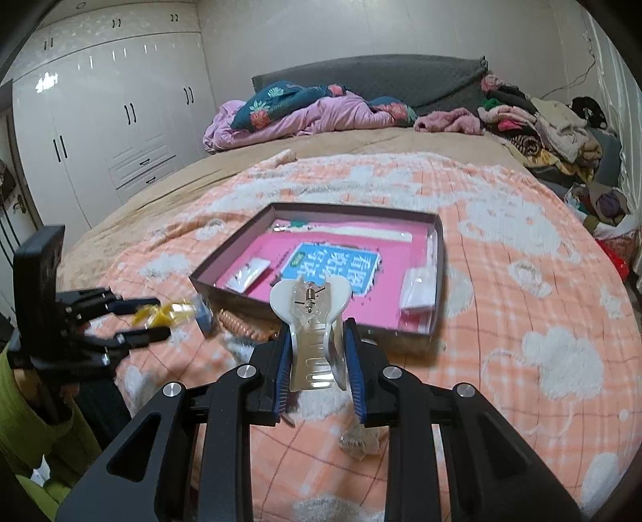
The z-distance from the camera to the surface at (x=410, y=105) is 156.7 centimetres.
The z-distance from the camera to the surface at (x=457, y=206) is 43.0 centimetres.
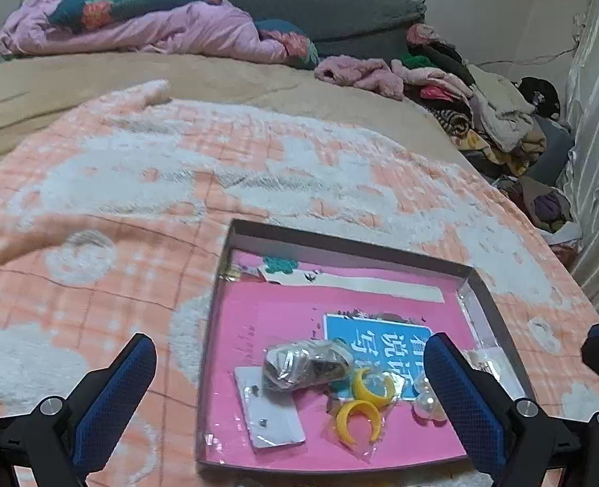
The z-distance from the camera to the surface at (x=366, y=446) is 21.0 centimetres.
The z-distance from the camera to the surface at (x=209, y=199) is 38.7 centimetres.
